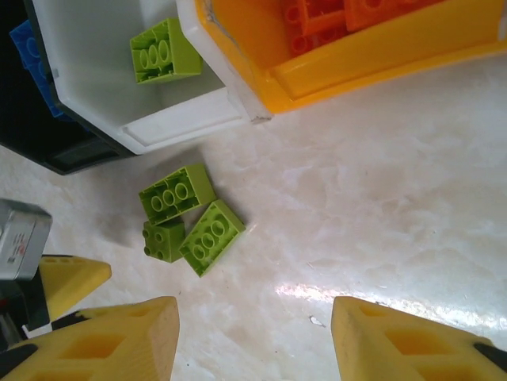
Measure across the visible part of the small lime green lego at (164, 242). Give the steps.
Physical span ≈ 3.2 cm
Edges: (163, 224), (166, 260)
Span in the image = √((166 − 163)² + (260 − 224)²) = 36 px
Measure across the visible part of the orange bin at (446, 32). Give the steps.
Physical span ≈ 10.5 cm
Edges: (226, 56), (479, 56)
Span in the image = 479 − 226 = 253 px
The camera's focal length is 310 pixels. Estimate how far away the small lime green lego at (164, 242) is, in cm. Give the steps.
Distance from the camera = focal length × physical span / span in the image = 310 × 3.2 / 36 = 27.6 cm
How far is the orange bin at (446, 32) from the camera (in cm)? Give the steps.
Distance from the camera = focal length × physical span / span in the image = 310 × 10.5 / 253 = 12.9 cm
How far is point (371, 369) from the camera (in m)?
0.066
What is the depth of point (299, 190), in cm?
21.1
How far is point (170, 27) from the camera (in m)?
0.186
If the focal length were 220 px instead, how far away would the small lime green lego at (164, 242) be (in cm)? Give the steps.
Distance from the camera = focal length × physical span / span in the image = 220 × 3.2 / 36 = 19.6 cm
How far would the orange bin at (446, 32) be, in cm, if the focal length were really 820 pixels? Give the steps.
Distance from the camera = focal length × physical span / span in the image = 820 × 10.5 / 253 = 34.0 cm
